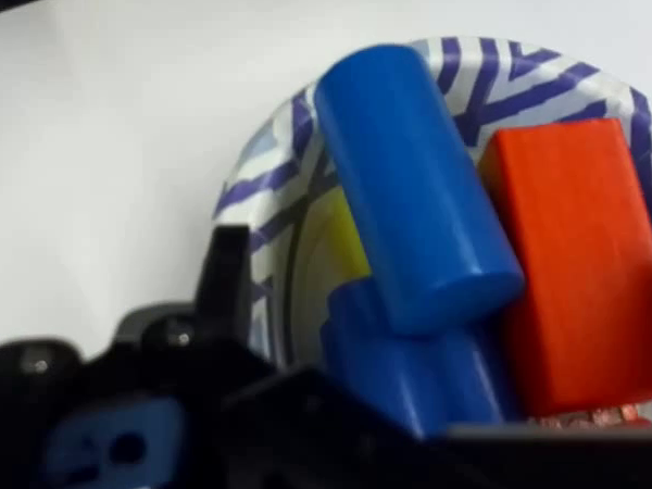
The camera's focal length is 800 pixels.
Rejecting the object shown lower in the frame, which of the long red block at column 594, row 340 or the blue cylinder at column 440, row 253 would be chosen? the blue cylinder
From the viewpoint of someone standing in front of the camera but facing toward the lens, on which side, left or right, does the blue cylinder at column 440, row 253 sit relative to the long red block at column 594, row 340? right
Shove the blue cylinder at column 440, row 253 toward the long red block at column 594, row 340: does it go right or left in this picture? right
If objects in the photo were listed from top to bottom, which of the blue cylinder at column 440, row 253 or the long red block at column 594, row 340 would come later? the long red block
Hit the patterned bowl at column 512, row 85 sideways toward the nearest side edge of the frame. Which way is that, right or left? right
